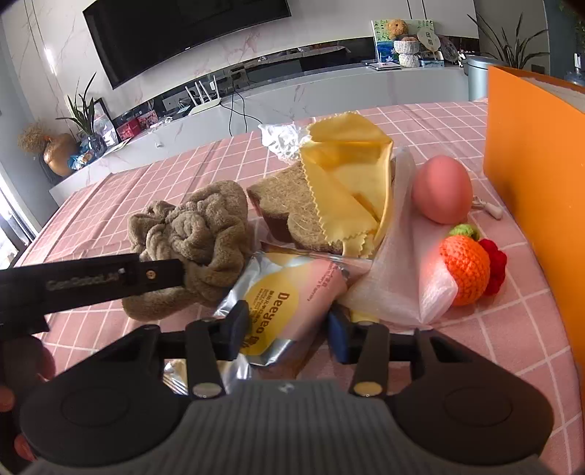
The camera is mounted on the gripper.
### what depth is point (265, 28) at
Looks like 1179 mm.

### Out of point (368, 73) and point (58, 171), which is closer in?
Point (368, 73).

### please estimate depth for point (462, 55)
It's roughly 1044 mm from the lens.

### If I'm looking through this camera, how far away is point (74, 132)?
About 1568 mm from the camera.

